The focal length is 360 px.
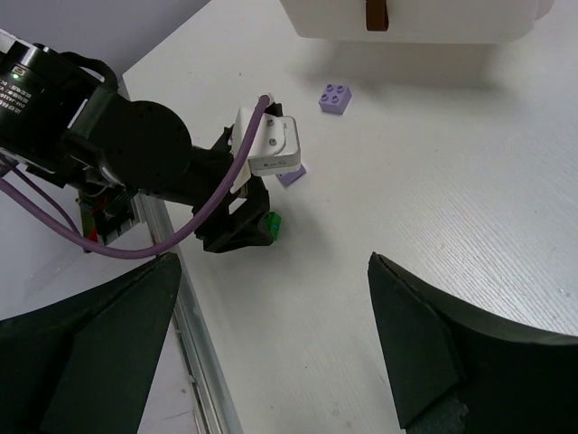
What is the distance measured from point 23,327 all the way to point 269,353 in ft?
1.13

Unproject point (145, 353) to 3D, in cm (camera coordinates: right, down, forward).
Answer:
(-4.7, 4.2, 11.4)

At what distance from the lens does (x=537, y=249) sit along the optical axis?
0.32 m

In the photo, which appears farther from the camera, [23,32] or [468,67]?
[23,32]

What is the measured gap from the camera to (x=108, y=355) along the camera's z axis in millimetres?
91

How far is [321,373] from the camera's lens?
359 millimetres

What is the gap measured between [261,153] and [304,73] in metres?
0.30

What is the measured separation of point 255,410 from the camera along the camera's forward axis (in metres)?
0.37

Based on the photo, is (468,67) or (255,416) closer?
(255,416)

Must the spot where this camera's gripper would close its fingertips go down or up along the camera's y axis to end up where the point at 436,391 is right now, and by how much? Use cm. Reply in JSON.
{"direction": "down", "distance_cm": 2.4}

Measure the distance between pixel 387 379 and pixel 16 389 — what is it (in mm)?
329

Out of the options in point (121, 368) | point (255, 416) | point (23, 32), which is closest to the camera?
point (121, 368)

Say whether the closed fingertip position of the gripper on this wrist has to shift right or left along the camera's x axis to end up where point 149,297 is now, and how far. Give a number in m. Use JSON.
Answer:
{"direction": "left", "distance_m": 0.040}

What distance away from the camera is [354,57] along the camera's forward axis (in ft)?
1.64

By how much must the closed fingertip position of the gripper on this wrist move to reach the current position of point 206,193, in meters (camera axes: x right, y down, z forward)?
(-0.068, -0.042, 0.167)

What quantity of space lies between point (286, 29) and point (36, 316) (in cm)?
61.2

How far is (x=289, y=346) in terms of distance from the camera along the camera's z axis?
0.38 m

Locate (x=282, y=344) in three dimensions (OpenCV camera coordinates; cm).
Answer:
(-0.8, 13.3, 38.8)

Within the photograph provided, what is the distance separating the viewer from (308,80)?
20.49 inches

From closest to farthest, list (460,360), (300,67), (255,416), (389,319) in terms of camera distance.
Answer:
(460,360) < (389,319) < (255,416) < (300,67)

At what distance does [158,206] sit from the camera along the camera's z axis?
1.821 ft

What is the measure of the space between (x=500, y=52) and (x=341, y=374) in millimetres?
406

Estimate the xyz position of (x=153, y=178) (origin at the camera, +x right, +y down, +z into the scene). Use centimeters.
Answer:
(-10.0, -3.2, 25.9)

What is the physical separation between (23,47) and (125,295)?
24.3 centimetres

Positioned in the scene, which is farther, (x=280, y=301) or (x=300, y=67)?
(x=300, y=67)

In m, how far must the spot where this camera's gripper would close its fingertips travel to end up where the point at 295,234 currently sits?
0.28

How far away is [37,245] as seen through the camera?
64.1cm
